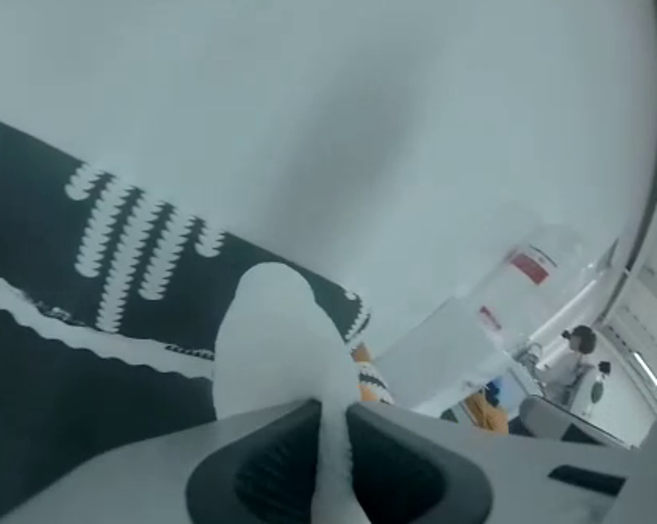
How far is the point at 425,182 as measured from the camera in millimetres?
562

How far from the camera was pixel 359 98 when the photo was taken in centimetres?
42.0

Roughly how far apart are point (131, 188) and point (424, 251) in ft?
2.42

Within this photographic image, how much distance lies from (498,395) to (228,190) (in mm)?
1685

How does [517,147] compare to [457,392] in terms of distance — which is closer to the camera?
[517,147]

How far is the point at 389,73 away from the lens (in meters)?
0.40

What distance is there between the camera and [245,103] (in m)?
0.38

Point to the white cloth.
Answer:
(278, 349)

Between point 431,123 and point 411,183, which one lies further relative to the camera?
point 411,183

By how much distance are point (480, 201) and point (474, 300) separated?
1.370 feet

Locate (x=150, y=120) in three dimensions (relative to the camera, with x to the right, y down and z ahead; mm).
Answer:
(-310, -257, 337)

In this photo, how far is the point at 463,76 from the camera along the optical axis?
1.397ft

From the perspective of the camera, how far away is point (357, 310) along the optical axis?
26.68 inches

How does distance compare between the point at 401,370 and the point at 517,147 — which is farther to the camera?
the point at 401,370

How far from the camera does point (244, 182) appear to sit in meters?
0.45

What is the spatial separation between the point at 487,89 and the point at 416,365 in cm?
93.0

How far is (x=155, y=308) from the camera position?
0.42 m

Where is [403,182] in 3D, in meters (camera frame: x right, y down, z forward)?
(0.177, -0.192, 0.548)
